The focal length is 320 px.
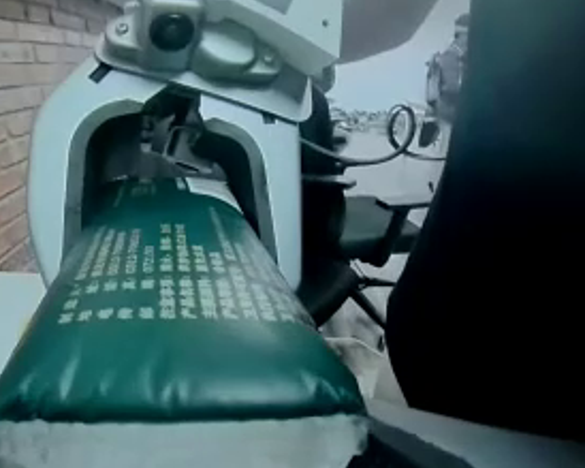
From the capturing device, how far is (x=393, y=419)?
0.094 meters

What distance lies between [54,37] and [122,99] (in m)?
0.961

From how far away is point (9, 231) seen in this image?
1.731ft

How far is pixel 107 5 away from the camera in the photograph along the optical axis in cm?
100.1

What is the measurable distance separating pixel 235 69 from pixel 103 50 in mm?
57

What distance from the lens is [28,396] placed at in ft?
0.158

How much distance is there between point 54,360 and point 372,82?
4212mm

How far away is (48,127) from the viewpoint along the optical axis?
0.099 metres

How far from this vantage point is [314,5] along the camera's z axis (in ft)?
0.400

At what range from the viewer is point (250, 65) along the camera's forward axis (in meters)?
0.131

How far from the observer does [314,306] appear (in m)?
1.114

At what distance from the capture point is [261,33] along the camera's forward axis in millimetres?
128

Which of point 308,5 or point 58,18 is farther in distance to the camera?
point 58,18

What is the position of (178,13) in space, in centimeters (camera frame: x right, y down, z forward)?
(-3.6, -8.2, 10.0)

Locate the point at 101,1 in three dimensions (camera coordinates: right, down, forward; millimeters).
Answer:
(-659, -931, 936)

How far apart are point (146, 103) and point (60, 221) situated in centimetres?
6.2

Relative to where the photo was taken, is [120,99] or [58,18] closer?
[120,99]

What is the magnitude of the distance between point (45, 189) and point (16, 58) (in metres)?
0.795

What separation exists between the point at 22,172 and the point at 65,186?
2.392 ft

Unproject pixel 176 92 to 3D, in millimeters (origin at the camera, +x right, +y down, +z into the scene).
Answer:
(-49, -65, 132)
